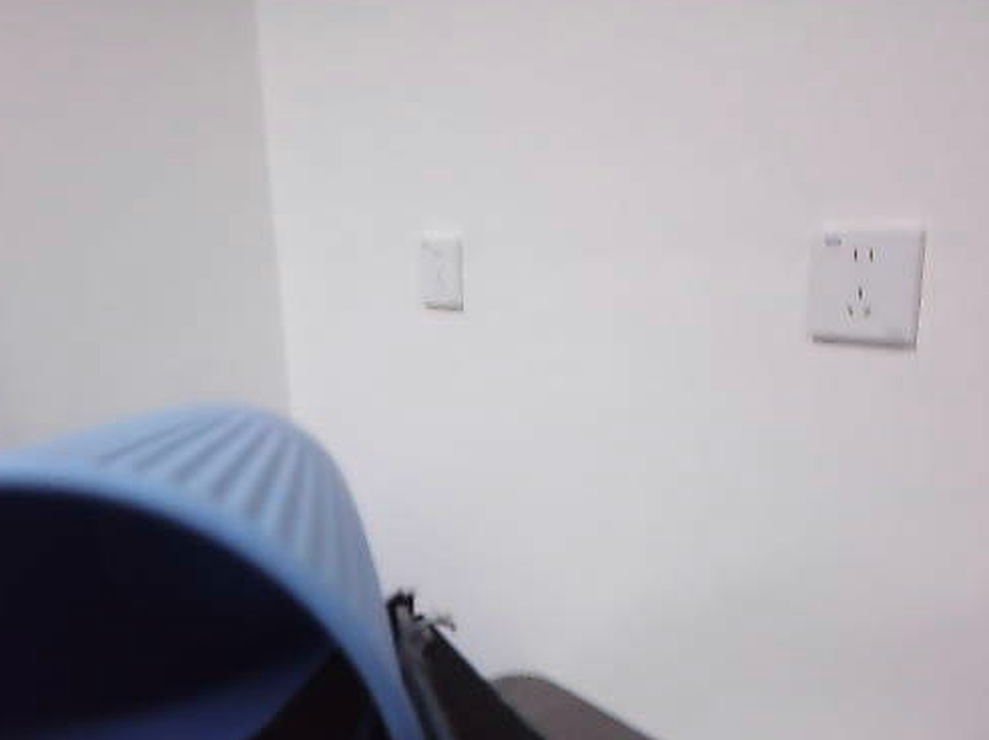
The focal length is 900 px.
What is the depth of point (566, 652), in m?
1.06
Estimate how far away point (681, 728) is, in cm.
95.4
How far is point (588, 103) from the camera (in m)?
0.84
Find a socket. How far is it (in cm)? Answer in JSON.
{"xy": [865, 285], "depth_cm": 68.0}
